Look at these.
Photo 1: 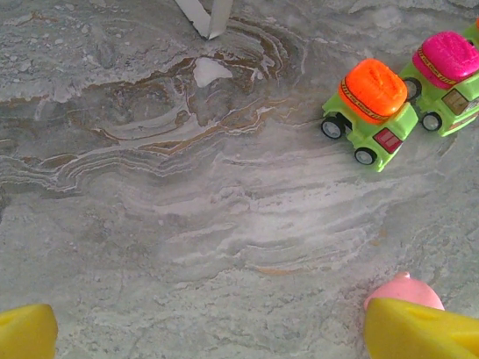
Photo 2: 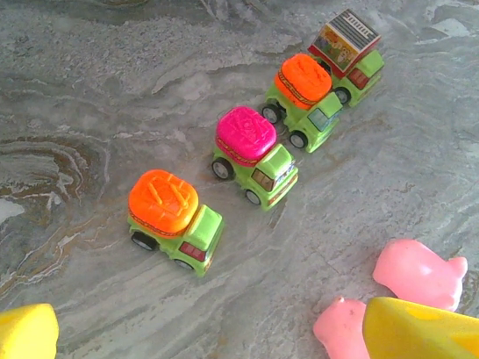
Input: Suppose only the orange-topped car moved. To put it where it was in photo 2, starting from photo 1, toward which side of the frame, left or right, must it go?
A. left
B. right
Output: A.
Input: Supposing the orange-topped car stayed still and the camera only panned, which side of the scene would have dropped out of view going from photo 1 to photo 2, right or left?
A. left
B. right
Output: A.
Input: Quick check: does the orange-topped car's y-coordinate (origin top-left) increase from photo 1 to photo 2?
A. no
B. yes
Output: B.
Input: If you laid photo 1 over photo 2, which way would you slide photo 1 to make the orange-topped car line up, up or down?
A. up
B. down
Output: B.
